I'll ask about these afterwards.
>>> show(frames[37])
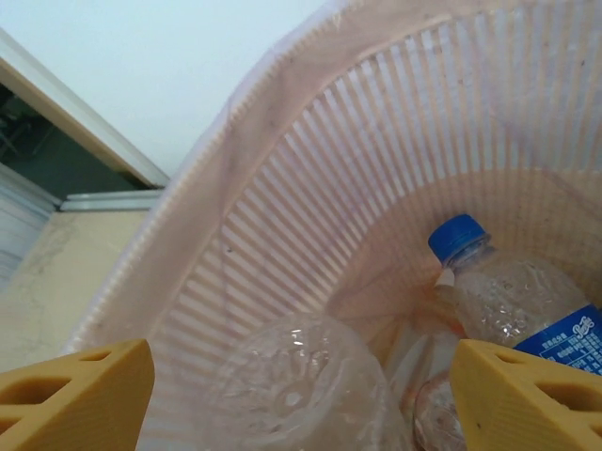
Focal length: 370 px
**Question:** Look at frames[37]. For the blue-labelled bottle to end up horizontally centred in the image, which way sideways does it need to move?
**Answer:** left

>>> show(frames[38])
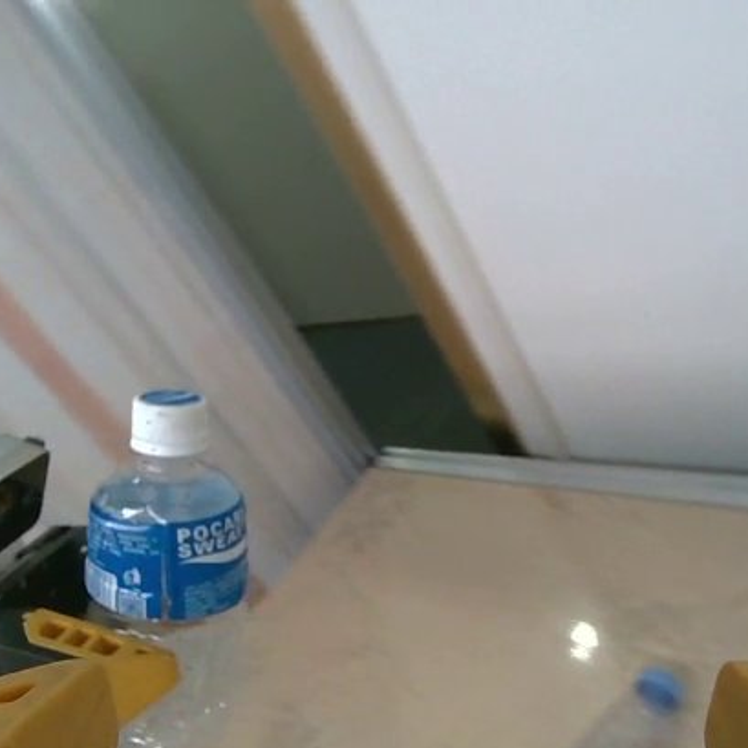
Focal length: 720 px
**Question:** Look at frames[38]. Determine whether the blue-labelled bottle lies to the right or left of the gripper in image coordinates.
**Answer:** left

